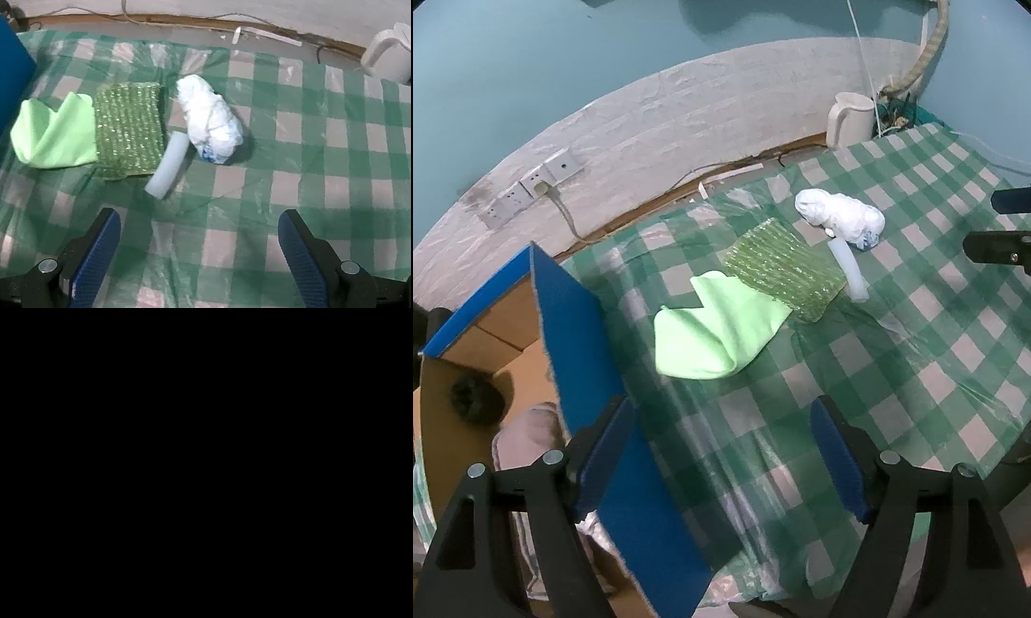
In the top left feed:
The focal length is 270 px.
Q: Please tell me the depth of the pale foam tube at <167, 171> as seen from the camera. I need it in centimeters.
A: 25.1 centimeters
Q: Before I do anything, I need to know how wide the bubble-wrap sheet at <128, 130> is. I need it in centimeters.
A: 7.4 centimeters
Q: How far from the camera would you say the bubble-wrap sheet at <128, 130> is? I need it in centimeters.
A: 26.8 centimeters
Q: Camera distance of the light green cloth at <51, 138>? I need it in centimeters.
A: 25.6 centimeters
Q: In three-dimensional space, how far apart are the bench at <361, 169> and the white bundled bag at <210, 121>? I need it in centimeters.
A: 17.9 centimeters
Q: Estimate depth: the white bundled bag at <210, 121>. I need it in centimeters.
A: 24.1 centimeters
